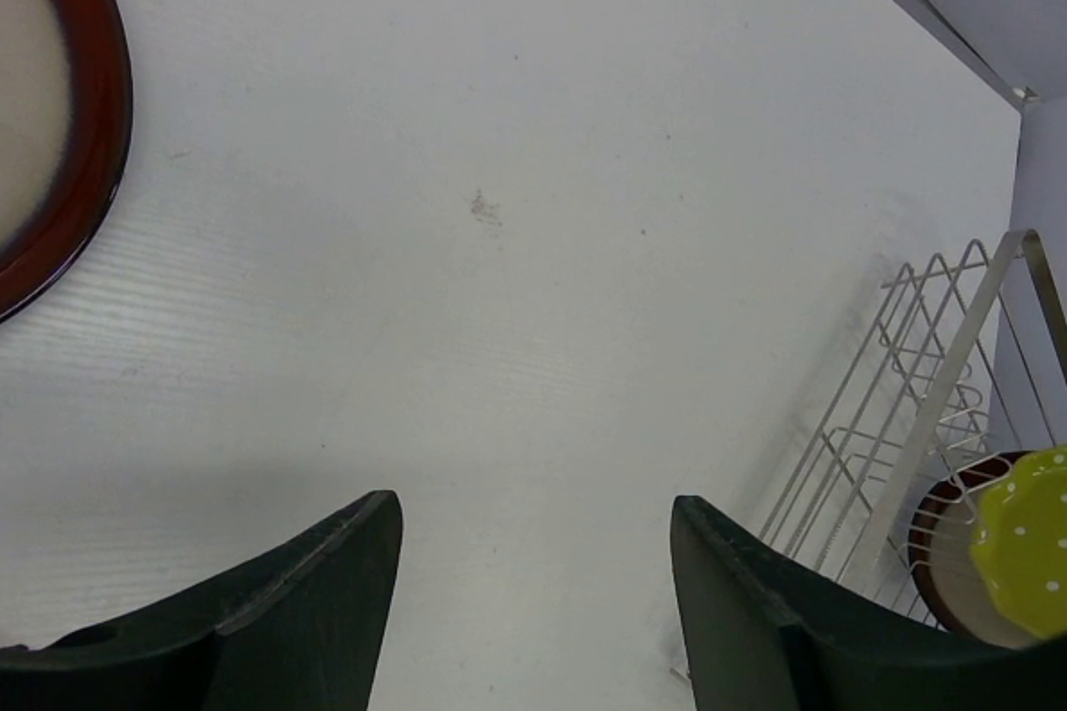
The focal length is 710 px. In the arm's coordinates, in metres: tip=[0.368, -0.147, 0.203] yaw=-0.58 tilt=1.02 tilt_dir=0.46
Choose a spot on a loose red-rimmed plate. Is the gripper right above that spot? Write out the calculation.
Loose red-rimmed plate: pixel (49, 148)
Going straight down, the gripper lands at: (269, 449)
Offset right in the picture ≈ -0.073 m
Offset up in the picture ≈ 0.105 m
Picture right, in the arm's axes = (cos(yaw), sin(yaw)) = (cos(-0.58), sin(-0.58)) = (0.836, -0.548)
Picture up, in the arm's axes = (-sin(yaw), cos(yaw)) = (0.548, 0.836)
Move = offset right × picture right + offset up × picture up = -0.073 × (0.836, -0.548) + 0.105 × (0.548, 0.836) = (-0.003, 0.128) m
Target = tip + move = (0.368, -0.147) + (-0.003, 0.128) = (0.365, -0.019) m
Distance to move = √((-0.003)² + 0.128²) = 0.128 m
Lined up (within 0.02 m)? 0.128 ≥ 0.02, so no
